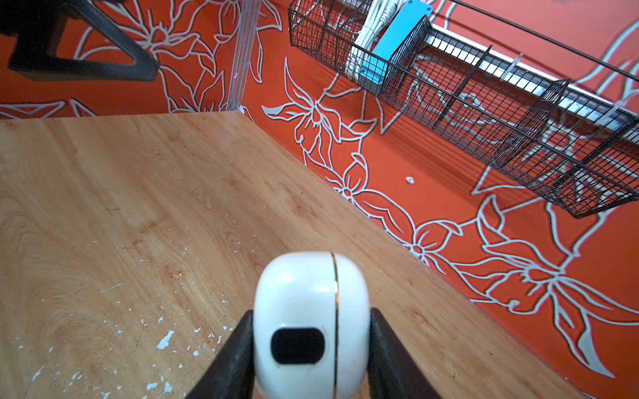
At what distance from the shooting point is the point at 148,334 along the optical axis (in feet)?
0.84

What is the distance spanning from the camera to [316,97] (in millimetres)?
636

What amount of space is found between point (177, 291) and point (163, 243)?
3.19 inches

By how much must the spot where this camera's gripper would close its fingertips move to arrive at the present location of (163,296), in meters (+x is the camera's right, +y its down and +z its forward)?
(-0.192, 0.076, 0.196)

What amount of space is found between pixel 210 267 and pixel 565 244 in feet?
2.11

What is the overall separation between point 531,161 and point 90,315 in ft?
2.31

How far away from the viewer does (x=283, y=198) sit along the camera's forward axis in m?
0.53

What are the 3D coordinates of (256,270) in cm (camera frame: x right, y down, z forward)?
(-9.1, 12.0, 36.7)

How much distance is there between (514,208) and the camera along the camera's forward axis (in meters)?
0.46

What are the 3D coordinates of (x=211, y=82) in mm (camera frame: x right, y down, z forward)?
(-319, -328, 711)

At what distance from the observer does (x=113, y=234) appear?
32.2 centimetres

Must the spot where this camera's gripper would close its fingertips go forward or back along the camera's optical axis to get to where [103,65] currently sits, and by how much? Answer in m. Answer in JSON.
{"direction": "forward", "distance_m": 0.064}

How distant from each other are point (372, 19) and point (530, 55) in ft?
0.90

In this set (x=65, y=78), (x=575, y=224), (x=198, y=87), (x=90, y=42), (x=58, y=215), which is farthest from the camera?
(x=198, y=87)

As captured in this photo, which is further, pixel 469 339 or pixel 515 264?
pixel 515 264

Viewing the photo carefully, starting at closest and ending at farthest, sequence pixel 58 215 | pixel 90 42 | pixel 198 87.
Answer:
pixel 58 215
pixel 90 42
pixel 198 87

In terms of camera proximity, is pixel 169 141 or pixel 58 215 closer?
pixel 58 215

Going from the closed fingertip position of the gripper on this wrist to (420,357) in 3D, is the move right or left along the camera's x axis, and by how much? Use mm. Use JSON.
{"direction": "right", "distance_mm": 180}

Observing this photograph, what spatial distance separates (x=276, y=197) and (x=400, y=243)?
356mm

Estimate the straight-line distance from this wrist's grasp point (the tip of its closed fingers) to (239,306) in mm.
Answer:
265

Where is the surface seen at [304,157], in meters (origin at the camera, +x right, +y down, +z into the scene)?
(-0.023, -0.104, 0.715)

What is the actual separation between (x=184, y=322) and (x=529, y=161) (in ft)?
2.03

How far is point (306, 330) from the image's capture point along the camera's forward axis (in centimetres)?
7.8

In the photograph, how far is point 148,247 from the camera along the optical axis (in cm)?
32.7

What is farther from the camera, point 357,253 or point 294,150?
point 294,150

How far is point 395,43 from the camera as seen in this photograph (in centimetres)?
38.0

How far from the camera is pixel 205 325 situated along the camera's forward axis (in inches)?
11.21
